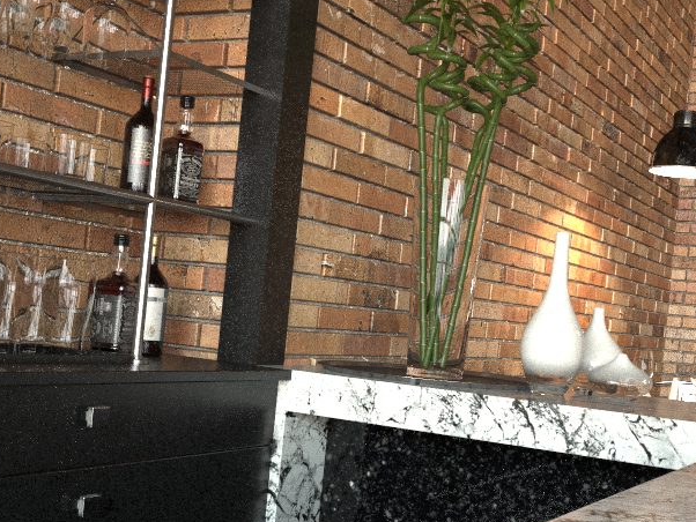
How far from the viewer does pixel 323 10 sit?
2.73 metres

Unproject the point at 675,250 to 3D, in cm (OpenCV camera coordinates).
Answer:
(200, -7, 614)

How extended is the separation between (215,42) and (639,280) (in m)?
3.46

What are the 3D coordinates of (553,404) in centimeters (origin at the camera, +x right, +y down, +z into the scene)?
(44, 31, 214)

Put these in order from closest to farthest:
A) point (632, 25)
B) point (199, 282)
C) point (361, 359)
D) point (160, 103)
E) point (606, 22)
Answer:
point (160, 103)
point (199, 282)
point (361, 359)
point (606, 22)
point (632, 25)

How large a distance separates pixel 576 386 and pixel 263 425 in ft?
2.59

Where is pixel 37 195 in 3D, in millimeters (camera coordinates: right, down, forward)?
(-714, -149, 2462)

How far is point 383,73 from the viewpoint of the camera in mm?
3008

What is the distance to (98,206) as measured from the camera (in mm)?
2646

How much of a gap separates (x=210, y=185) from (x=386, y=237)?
2.11ft

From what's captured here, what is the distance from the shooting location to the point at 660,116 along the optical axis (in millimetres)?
5675

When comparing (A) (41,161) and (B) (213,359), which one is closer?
(A) (41,161)

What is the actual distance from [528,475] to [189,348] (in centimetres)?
94

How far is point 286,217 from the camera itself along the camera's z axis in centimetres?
262

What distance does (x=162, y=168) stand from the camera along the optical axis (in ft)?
8.49

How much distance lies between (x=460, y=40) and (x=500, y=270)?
2.93 ft

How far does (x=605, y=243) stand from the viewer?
4.96 meters

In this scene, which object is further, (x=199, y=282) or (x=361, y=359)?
(x=361, y=359)

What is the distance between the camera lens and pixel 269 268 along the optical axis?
8.46ft

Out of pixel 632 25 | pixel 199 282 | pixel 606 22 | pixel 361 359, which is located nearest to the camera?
pixel 199 282

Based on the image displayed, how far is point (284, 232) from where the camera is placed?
8.61 ft

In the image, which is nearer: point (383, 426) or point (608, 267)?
point (383, 426)

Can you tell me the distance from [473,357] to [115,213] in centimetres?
153
